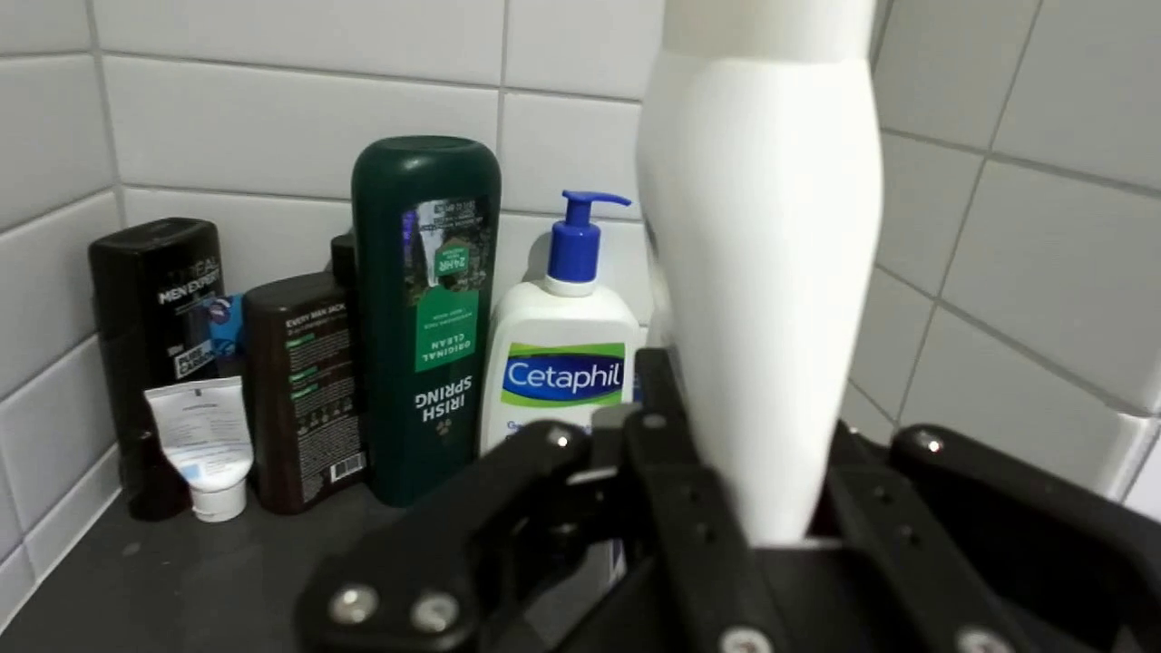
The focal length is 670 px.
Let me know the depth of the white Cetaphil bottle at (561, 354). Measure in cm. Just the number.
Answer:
40.4
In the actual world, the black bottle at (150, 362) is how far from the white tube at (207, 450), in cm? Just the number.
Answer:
6.1
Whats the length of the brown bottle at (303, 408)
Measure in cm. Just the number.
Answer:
14.4
